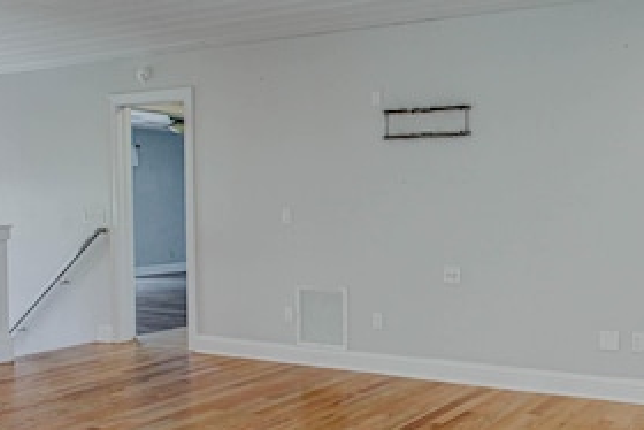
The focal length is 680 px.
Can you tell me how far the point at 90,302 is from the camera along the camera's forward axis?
7.01m

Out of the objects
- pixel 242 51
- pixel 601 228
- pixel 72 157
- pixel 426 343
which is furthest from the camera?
pixel 72 157

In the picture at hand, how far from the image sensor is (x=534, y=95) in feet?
14.7

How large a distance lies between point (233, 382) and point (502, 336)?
197 cm

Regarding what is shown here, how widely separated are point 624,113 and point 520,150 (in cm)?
74

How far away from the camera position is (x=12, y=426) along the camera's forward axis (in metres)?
4.34

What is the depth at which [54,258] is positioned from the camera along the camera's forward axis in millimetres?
7325

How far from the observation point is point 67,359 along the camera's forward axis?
241 inches

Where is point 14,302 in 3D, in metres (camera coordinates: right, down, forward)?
(-3.00, 0.90, 7.68)

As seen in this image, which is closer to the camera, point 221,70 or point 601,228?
point 601,228

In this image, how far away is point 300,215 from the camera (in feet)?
18.6

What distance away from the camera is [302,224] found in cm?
566

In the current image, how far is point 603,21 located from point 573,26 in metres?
0.20

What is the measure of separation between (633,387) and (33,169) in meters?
6.06

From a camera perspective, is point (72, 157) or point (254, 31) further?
point (72, 157)

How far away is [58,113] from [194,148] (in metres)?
1.77

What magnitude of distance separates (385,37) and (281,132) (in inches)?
46.6

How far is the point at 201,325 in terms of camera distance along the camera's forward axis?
627 centimetres

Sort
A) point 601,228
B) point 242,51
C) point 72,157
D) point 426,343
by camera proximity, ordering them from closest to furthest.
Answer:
1. point 601,228
2. point 426,343
3. point 242,51
4. point 72,157

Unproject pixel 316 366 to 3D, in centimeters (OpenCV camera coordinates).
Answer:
(-1, 121, 551)

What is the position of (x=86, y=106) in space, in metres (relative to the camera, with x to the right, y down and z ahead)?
(-2.13, -1.01, 7.05)

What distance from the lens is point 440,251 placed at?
16.1 ft
